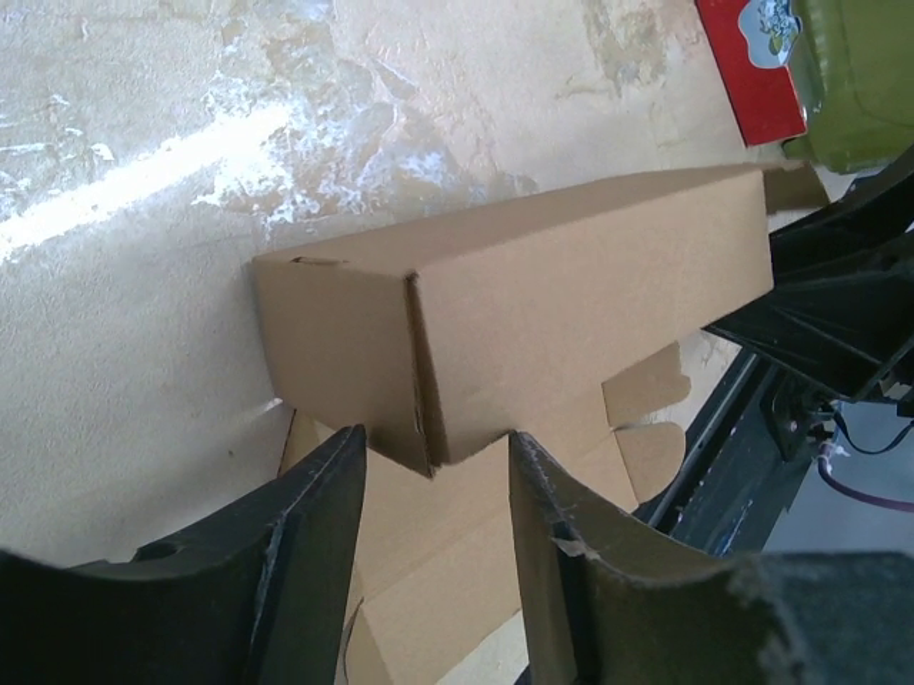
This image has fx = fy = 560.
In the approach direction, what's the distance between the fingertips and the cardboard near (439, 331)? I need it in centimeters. Around 0.9 centimetres.
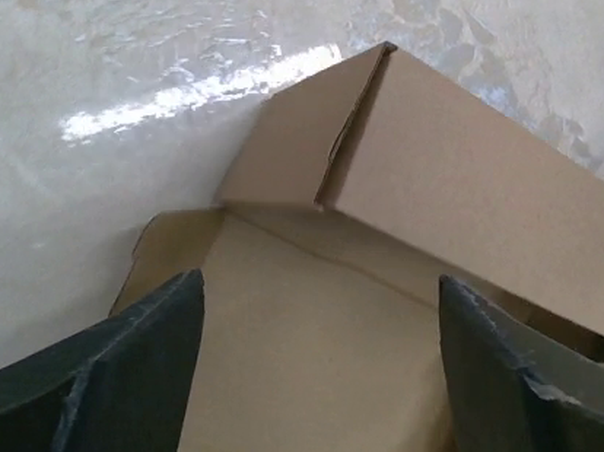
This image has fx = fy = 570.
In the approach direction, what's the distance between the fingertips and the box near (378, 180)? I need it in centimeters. Around 2.2 centimetres.
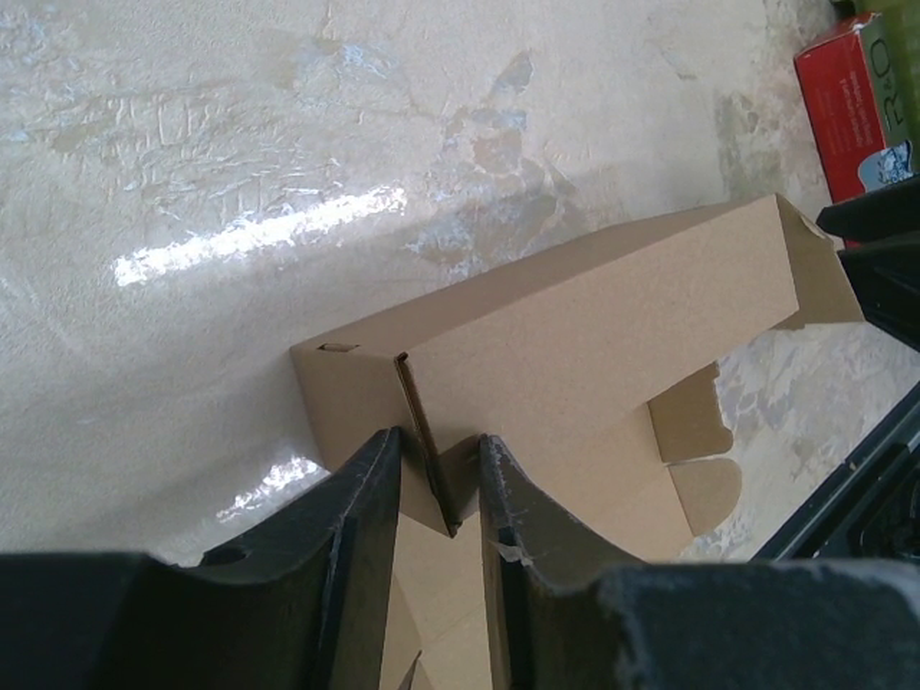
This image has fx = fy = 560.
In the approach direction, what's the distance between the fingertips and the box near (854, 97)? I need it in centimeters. Around 30.1 centimetres.
